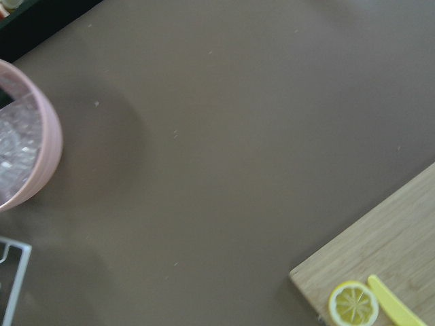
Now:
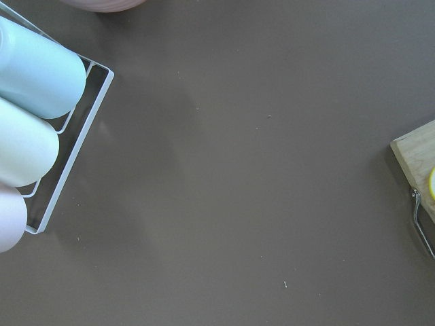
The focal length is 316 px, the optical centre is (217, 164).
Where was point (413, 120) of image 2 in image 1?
[307, 246]
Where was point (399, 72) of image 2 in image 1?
[286, 203]
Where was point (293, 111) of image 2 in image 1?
[196, 256]
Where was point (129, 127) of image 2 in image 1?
[51, 296]
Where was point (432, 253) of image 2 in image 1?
out of view
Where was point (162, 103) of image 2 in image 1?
[77, 269]
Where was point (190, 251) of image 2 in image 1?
out of view
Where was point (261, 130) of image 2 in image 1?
[170, 280]
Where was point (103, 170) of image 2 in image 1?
out of view
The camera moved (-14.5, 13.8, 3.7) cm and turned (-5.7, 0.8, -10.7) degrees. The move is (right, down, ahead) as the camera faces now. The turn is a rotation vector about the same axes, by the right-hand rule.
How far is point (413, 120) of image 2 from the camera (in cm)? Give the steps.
In image 1: (307, 246)
Lens distortion: small
With the camera's turn undone = (307, 246) rotated by (5.7, -0.8, 10.7) degrees = (287, 227)
Parallax in x = 287 − 413 = -126 px
Pixels from centre = 287 − 217 = 70 px
Depth = (focal length × move right − pixels from centre × move ahead) ÷ parallax = (316 × (-14.5) − 70 × 3.7) ÷ (-126) = (-4582 − 259) ÷ (-126) = -4841 ÷ (-126) = 38.4 cm
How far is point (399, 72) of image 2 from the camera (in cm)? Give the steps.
In image 1: (286, 203)
Lens distortion: small
With the camera's turn undone = (286, 203) rotated by (5.7, -0.8, 10.7) degrees = (275, 183)
Parallax in x = 275 − 399 = -124 px
Pixels from centre = 275 − 217 = 58 px
Depth = (focal length × move right − pixels from centre × move ahead) ÷ parallax = (316 × (-14.5) − 58 × 3.7) ÷ (-124) = (-4582 − 214.6) ÷ (-124) = -4796.6 ÷ (-124) = 38.7 cm
